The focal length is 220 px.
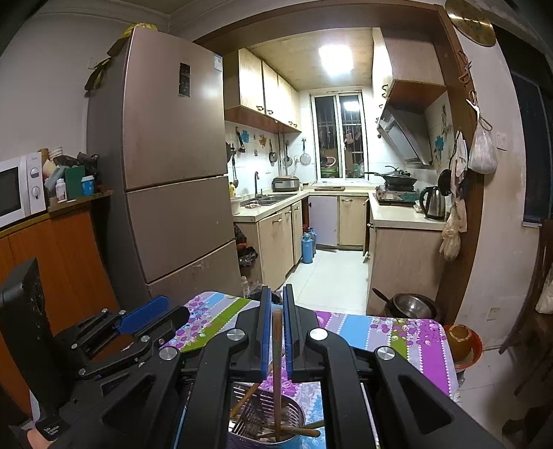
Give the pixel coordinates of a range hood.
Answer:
[405, 137]

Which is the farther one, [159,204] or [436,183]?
[436,183]

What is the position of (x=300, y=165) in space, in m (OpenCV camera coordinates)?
(0.366, -0.895, 3.232)

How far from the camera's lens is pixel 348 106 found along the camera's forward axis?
2.838 m

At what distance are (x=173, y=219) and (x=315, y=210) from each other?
88.71 inches

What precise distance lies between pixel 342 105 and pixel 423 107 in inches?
67.90

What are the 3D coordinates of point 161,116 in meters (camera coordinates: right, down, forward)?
(-0.440, -0.420, 0.693)

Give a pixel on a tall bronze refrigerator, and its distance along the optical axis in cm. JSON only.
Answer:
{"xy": [162, 162], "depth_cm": 73.7}

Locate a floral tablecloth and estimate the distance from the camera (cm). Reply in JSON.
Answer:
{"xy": [384, 333], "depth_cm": 44.9}

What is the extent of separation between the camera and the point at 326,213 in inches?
110.73

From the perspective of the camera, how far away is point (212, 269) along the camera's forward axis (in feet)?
3.342

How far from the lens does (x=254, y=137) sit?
258.9cm

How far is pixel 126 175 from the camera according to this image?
610mm

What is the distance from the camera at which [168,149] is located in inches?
29.68

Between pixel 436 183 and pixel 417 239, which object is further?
pixel 436 183

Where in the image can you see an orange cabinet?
[44, 262]

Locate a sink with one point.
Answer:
(267,199)

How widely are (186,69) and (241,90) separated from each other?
90.9cm

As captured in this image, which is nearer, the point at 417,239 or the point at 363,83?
the point at 417,239

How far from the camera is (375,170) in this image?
2873mm

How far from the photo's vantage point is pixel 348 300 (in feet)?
5.759

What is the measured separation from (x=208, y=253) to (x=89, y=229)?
575mm

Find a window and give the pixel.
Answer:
(339, 135)
